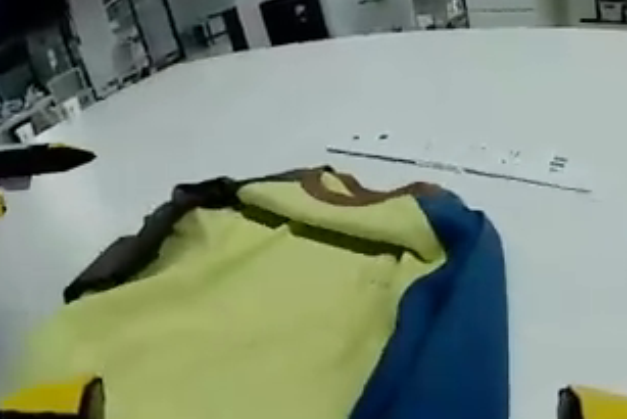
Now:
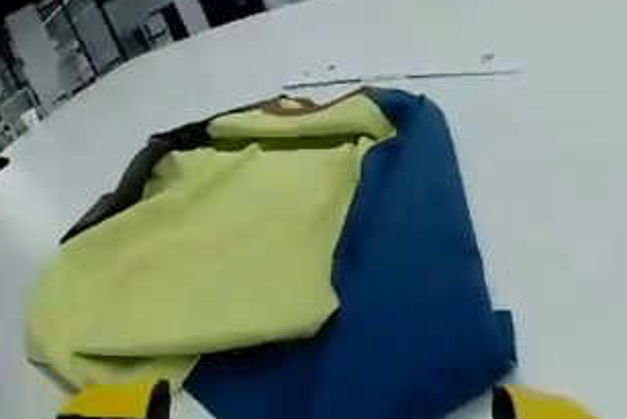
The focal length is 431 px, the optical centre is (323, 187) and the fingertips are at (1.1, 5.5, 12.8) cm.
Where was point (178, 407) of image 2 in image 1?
out of view
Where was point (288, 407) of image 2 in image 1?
out of view
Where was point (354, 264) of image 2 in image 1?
out of view
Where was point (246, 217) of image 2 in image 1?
[262, 324]
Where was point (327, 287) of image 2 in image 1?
out of view
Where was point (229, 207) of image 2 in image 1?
[247, 298]
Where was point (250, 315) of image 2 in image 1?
out of view
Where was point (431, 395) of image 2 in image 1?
out of view
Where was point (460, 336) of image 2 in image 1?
out of view
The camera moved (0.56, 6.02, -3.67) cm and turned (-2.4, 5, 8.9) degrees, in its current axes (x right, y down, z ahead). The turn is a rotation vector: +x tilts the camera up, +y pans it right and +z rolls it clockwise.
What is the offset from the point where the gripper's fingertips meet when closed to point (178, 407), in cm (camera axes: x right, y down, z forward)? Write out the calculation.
Match in image 1: out of view, so can't triangulate
Depth ≈ 19.0 cm
Right of the camera ≈ -7.4 cm
Down from the camera ≈ 11.2 cm
Offset = (right, down, depth) - fingertips = (-7.4, 11.2, 19.0) - (1.1, 5.5, 12.8) = (-8.5, 5.7, 6.2) cm
Would the fingertips close on that exact spot? no
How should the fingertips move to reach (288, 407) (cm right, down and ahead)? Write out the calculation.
Match in image 1: out of view, so can't triangulate
Depth ≈ 16.4 cm
Right of the camera ≈ -1.4 cm
Down from the camera ≈ 9.3 cm
Offset = (right, down, depth) - fingertips = (-1.4, 9.3, 16.4) - (1.1, 5.5, 12.8) = (-2.5, 3.8, 3.6) cm
Would the fingertips close on that exact spot? no
